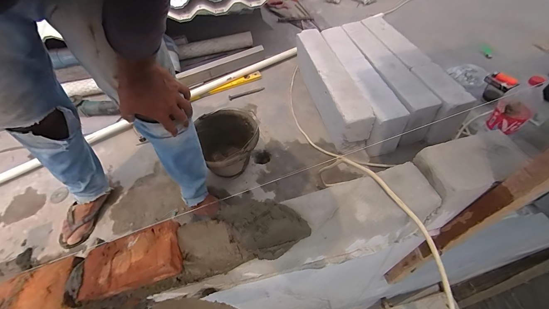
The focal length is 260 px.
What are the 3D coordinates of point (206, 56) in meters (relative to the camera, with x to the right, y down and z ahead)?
(-0.376, -0.538, 1.404)

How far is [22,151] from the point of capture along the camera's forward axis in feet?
3.608

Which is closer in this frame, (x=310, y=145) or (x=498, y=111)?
(x=498, y=111)

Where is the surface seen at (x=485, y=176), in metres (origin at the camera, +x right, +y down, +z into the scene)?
(0.344, 0.036, 0.416)

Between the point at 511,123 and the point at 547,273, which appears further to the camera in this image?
the point at 547,273

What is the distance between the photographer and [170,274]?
17.08 inches

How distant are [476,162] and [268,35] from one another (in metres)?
1.285

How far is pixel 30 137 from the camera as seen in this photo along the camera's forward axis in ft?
2.005

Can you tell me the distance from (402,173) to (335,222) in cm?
16.5

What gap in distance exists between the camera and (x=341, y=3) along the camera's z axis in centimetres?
161.4

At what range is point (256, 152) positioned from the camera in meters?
1.032

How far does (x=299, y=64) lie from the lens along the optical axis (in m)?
1.267

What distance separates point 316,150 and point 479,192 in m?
0.592

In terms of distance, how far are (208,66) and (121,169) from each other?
0.666m

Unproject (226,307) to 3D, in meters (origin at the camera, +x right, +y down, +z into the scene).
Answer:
(-0.080, 0.256, 0.427)

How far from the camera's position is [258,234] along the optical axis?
44.5 cm

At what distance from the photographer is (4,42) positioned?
1.385 ft

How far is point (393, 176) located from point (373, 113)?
14.44 inches

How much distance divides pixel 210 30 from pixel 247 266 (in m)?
1.386

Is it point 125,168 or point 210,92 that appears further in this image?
point 210,92

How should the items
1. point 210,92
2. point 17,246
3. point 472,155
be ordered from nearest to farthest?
point 472,155
point 17,246
point 210,92

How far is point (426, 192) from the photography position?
45.6cm

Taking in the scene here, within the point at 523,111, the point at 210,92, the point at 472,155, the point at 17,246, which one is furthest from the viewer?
the point at 210,92
